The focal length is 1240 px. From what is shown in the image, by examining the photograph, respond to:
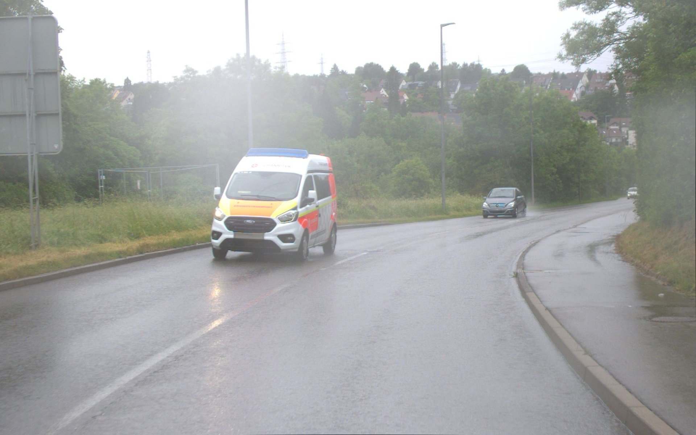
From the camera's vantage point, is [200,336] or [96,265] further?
[96,265]

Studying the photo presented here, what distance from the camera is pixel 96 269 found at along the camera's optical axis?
21307 mm

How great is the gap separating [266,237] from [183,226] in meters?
6.40

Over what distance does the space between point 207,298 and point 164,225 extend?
42.6 feet

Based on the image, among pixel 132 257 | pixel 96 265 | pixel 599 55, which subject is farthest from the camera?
pixel 599 55

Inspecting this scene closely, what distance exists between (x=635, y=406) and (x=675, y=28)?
19.4 metres

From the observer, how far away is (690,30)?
24.0 m

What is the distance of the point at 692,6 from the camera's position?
83.6 ft

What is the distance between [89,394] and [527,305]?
8998 mm

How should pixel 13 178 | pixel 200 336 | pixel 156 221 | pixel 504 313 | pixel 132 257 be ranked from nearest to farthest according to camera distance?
pixel 200 336 < pixel 504 313 < pixel 132 257 < pixel 156 221 < pixel 13 178

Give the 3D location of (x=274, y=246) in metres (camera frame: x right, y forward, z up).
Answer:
(-1.50, 26.10, -0.69)

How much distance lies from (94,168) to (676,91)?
156 ft

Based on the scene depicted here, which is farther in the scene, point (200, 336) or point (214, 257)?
point (214, 257)

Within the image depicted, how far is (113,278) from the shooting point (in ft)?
66.6

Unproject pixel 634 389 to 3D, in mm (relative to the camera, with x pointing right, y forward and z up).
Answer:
(2167, 9313, -1315)

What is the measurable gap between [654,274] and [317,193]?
7610mm

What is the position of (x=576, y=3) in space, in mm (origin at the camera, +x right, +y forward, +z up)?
(6960, 37450, 6269)

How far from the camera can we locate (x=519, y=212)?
214 feet

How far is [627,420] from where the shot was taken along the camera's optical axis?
842 cm

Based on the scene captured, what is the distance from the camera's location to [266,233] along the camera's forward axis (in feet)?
84.6

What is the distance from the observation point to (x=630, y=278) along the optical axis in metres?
21.8

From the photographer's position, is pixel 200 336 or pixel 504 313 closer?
pixel 200 336

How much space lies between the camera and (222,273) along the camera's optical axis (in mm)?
22196
